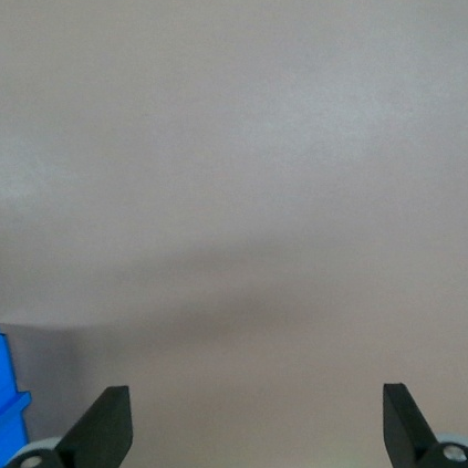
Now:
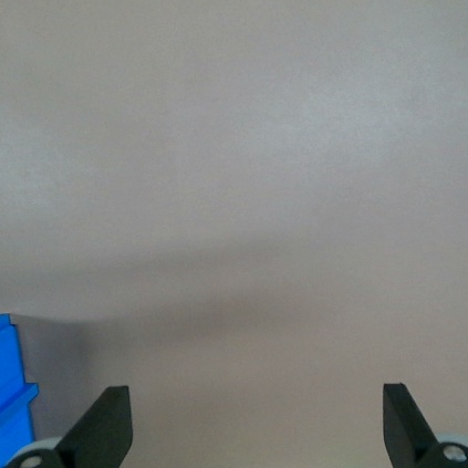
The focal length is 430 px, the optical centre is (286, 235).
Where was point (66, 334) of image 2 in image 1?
[57, 341]
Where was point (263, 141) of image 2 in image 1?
[244, 140]
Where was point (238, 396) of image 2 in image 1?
[231, 396]
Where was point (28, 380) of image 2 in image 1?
[20, 388]
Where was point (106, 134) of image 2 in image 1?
[87, 139]
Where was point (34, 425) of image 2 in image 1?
[29, 433]
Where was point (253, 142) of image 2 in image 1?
[234, 141]
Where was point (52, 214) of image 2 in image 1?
[36, 221]
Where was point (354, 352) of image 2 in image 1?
[345, 347]
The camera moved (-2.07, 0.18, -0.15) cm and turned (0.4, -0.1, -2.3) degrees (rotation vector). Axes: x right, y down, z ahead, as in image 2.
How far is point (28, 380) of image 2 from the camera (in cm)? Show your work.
Match in image 1: (20, 388)
Lens distortion: small
Corrected for the turn = (20, 388) rotated by (-0.4, 0.1, 2.3) degrees = (14, 380)
Parallax in x = 14 − 28 = -14 px
Pixels from centre = 14 − 286 = -272 px
Depth = (focal length × move right − pixels from centre × move ahead) ÷ parallax = (430 × (-2.07) − (-272) × (-0.15)) ÷ (-14) = (-890.1 − 40.8) ÷ (-14) = -930.9 ÷ (-14) = 66.5 cm
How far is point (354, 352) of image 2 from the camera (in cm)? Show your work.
Match in image 1: (345, 347)
Lens distortion: small
Corrected for the turn = (345, 347) rotated by (-0.4, 0.1, 2.3) degrees = (341, 353)
Parallax in x = 341 − 354 = -13 px
Pixels from centre = 341 − 286 = 55 px
Depth = (focal length × move right − pixels from centre × move ahead) ÷ parallax = (430 × (-2.07) − 55 × (-0.15)) ÷ (-13) = (-890.1 − (-8.25)) ÷ (-13) = -881.85 ÷ (-13) = 67.8 cm
